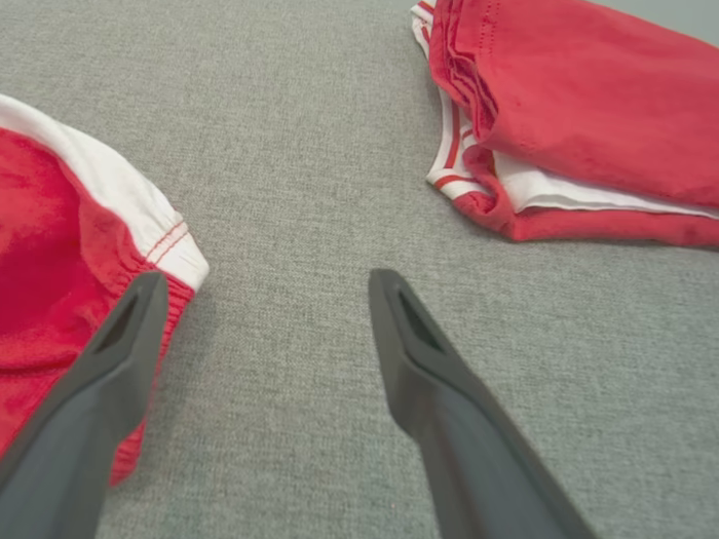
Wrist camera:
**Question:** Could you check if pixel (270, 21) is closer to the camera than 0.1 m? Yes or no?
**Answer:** no

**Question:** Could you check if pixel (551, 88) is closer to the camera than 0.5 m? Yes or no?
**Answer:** yes

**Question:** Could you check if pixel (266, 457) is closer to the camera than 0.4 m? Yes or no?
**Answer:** yes

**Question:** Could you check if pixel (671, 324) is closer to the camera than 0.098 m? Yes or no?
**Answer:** no

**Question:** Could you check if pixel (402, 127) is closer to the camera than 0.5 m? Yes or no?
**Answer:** yes

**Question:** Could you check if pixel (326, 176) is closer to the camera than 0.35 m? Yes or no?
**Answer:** yes

